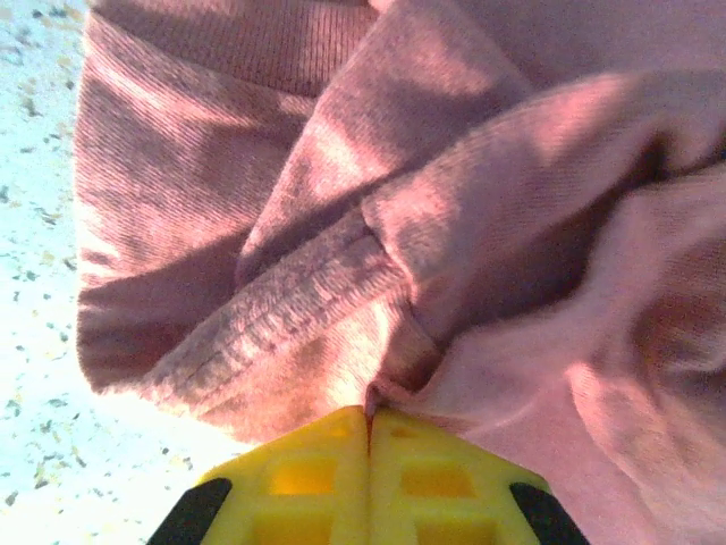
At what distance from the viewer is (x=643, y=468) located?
10.0cm

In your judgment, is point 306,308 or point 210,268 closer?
point 306,308

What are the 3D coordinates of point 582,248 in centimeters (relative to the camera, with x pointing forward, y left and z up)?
(8.3, -4.1, 0.4)

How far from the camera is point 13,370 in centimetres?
10.3

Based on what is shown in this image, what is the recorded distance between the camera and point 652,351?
0.089 m

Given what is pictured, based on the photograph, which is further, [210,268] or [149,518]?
[149,518]

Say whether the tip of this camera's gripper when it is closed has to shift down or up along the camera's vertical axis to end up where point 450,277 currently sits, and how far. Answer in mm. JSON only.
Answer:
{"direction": "up", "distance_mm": 33}

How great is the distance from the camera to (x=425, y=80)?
0.235 ft

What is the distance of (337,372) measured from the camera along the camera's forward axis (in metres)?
0.088

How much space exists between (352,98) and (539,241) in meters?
0.041

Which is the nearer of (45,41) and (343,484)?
(343,484)

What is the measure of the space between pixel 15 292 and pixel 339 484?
87 mm

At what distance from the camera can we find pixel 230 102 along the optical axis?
3.28 inches

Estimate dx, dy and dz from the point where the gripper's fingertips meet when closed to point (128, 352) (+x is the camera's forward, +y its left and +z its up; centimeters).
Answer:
(0.3, 5.3, 1.7)

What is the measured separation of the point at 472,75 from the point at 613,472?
9.7cm

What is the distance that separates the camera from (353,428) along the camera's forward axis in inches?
3.13

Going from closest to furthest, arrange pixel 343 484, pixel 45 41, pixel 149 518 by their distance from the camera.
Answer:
pixel 343 484 → pixel 45 41 → pixel 149 518

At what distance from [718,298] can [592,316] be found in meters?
0.025

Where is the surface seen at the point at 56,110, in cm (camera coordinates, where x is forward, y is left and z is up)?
(8.9, 6.3, 3.3)

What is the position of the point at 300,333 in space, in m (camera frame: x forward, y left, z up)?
(0.075, 0.011, -0.010)

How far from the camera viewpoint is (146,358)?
3.77 inches

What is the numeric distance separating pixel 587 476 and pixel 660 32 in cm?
10.1

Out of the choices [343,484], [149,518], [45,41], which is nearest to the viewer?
[343,484]

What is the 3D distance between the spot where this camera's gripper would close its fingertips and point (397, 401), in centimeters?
1.3

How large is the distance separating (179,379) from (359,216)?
42mm

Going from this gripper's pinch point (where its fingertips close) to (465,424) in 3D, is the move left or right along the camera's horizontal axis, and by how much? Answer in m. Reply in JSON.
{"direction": "right", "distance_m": 0.019}

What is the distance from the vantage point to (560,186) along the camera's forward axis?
2.90 inches
